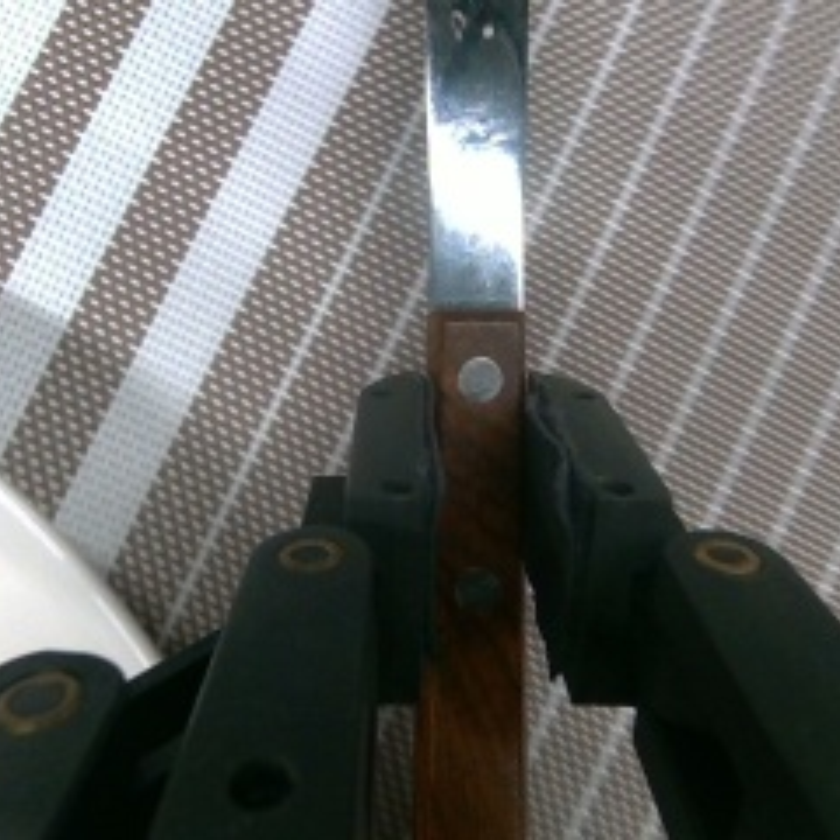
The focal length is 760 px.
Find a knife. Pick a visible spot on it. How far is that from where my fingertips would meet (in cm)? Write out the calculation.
Where the fingertips would meet: pixel (475, 464), depth ≈ 11.2 cm
Knife: pixel (470, 708), depth ≈ 9.3 cm
Forward = object depth − fingertip depth = 9.3 − 11.2 = -1.9 cm
Right of the fingertips ≈ -0.2 cm
Down from the fingertips ≈ 2.9 cm
Straight-line distance = √(forward² + right² + down²) = √((-1.9)² + (-0.2)² + 2.9²) = 3.5 cm
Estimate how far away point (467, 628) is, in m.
0.093
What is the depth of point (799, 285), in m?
0.136
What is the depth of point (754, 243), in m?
0.135
